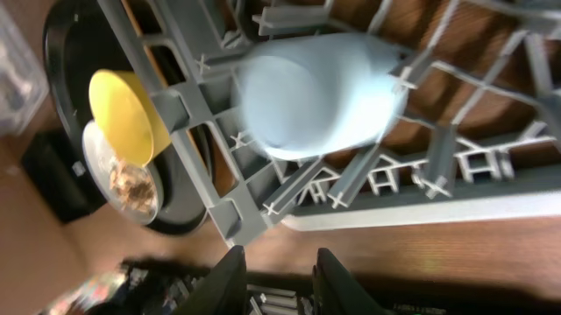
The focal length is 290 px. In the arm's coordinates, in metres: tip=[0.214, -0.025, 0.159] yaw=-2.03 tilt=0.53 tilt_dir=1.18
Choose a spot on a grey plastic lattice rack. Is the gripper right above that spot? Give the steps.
Grey plastic lattice rack: pixel (470, 204)
Spot straight below the gripper: (386, 120)
Offset right in the image ≈ 0.067 m
Offset up in the image ≈ -0.041 m
Image right, in the arm's axes = (cos(yaw), sin(yaw)) = (cos(-2.03), sin(-2.03)) = (-0.443, -0.896)
Image up, in the arm's axes = (-sin(yaw), cos(yaw)) = (0.896, -0.443)
Move = offset right * image right + offset up * image up = 0.067 * (-0.443, -0.896) + (-0.041) * (0.896, -0.443) = (-0.066, -0.042) m
New position = tip + move = (0.214, -0.025) + (-0.066, -0.042) = (0.148, -0.067) m
Length of the move = sqrt((-0.066)^2 + (-0.042)^2) = 0.078 m
Lined up (within 0.02 m)? 0.078 >= 0.02, so no
